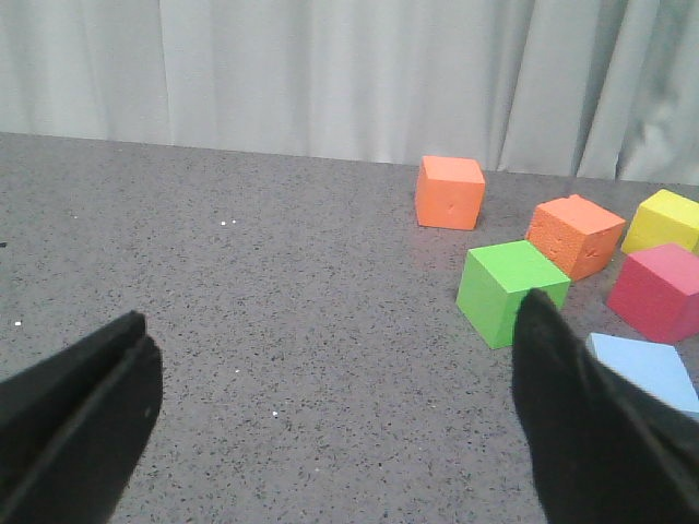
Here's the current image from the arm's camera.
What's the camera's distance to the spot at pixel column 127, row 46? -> Roughly 25.9 in from the viewpoint.
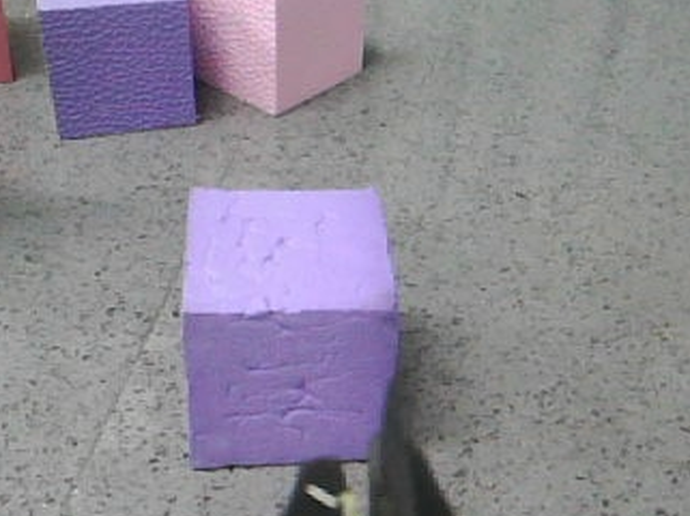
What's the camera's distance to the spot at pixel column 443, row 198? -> Roughly 16.9 in from the viewpoint.
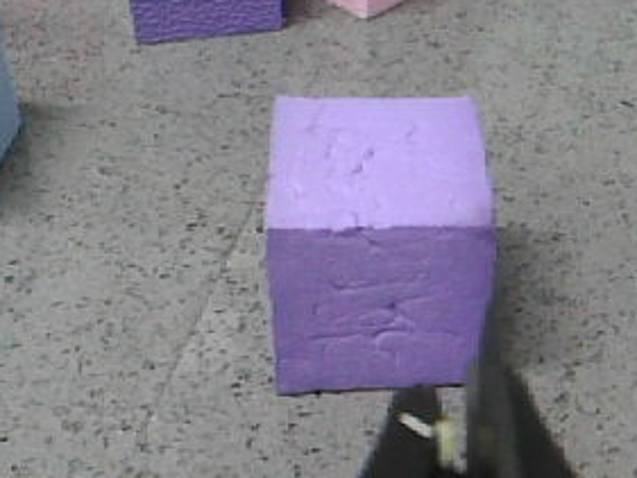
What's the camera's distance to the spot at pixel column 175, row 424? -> Roughly 12.1 in from the viewpoint.
